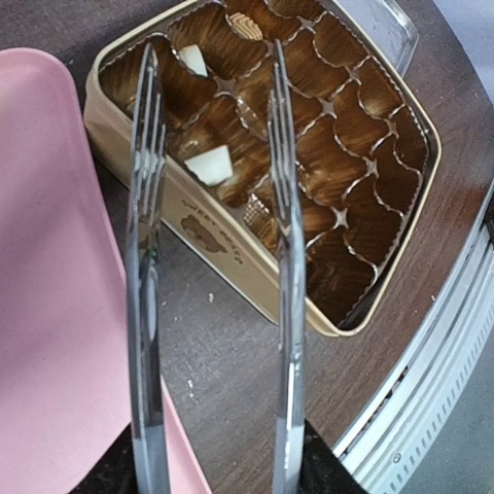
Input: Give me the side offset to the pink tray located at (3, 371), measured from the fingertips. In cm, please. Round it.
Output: left 11
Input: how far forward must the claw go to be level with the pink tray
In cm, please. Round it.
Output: 4
